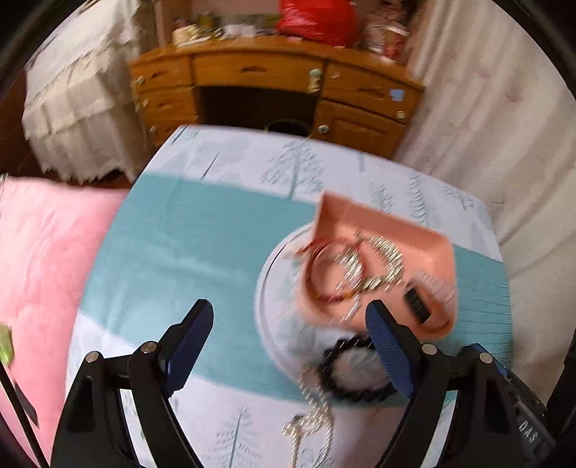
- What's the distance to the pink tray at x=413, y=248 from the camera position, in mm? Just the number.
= 256
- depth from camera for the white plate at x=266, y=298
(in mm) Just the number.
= 219
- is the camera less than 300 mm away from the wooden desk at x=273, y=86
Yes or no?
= No.
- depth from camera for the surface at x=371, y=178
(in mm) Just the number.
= 314
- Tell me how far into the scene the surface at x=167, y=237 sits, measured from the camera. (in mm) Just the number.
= 241
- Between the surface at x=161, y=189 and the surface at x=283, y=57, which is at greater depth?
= surface at x=283, y=57
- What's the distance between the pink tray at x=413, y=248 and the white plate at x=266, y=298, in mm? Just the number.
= 196
